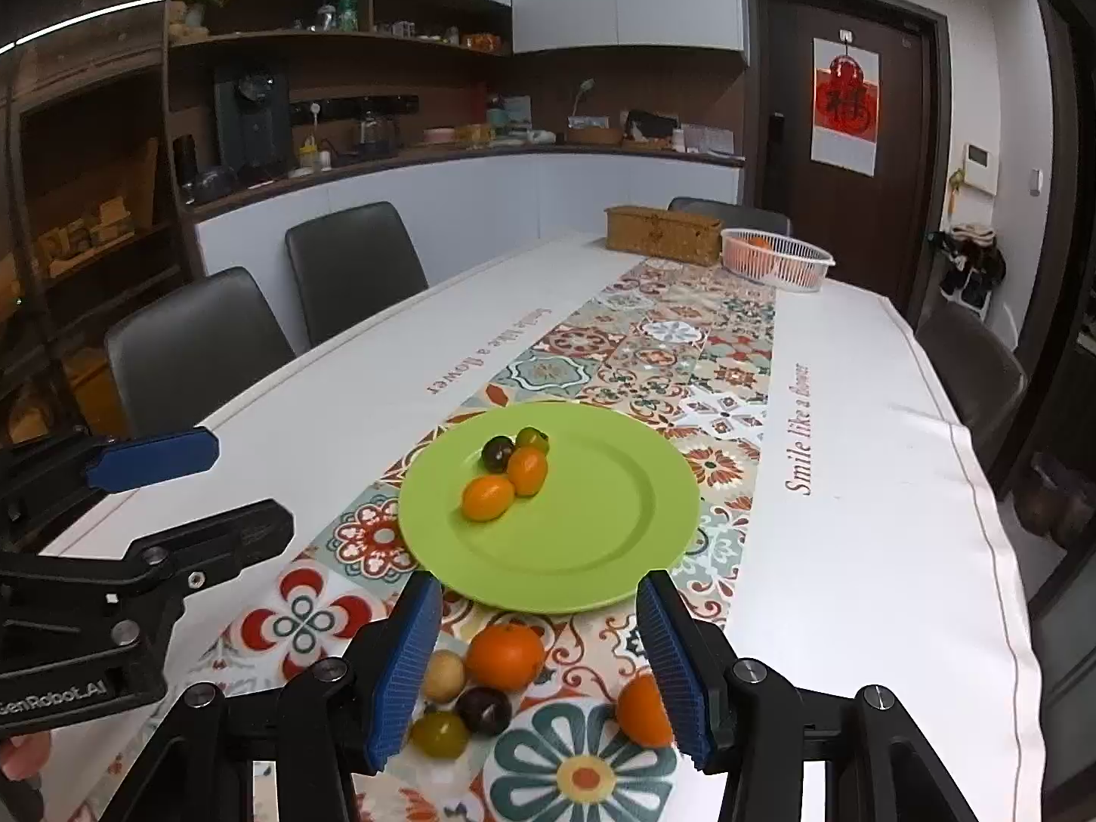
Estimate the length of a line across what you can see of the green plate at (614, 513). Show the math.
Real span ≈ 21.5 cm
Edge pixels: (399, 507), (699, 507)
Span in pixels = 699 - 399 = 300 px
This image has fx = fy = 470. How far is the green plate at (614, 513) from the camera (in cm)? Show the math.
Depth = focal length * real span / span in pixels = 470 * 21.5 / 300 = 33.7 cm
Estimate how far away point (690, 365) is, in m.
0.535
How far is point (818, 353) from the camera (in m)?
0.574
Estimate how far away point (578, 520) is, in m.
0.333
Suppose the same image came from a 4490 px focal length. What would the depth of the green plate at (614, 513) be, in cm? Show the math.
Depth = focal length * real span / span in pixels = 4490 * 21.5 / 300 = 321.8 cm
